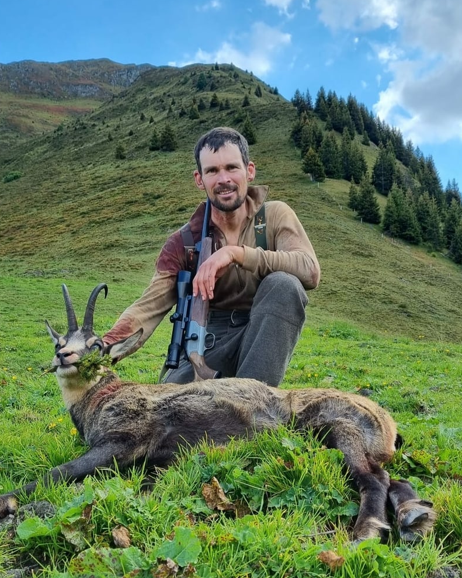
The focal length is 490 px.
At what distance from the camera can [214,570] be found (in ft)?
7.75

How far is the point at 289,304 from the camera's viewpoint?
5145 millimetres

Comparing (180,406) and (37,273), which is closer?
(180,406)

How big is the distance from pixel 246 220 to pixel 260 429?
2.71 metres

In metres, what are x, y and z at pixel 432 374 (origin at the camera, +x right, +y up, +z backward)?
(5.80, -2.45, -13.93)

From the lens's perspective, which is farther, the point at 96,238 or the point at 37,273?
the point at 96,238

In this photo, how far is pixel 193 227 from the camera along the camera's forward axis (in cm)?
606

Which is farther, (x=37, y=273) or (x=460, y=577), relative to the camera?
(x=37, y=273)

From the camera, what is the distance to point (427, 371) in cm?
1440

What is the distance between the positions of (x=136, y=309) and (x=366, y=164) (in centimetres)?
7287

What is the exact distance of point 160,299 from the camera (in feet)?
18.9

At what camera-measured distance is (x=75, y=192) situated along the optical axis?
67.5 m

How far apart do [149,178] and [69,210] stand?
11480 millimetres

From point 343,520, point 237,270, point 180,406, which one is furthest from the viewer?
point 237,270

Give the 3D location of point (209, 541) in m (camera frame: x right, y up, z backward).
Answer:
(-0.11, -1.33, -2.53)

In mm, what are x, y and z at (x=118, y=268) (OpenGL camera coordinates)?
(-8533, 1545, -37384)

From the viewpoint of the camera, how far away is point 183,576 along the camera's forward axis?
7.30 ft

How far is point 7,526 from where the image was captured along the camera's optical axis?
3.03m

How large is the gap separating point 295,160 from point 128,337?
212 feet

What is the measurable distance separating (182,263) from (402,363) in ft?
39.0

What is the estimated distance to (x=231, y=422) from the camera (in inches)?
167

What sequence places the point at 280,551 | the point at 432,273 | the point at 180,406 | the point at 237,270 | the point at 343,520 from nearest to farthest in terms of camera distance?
the point at 280,551
the point at 343,520
the point at 180,406
the point at 237,270
the point at 432,273

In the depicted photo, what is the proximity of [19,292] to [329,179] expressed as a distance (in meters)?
45.9
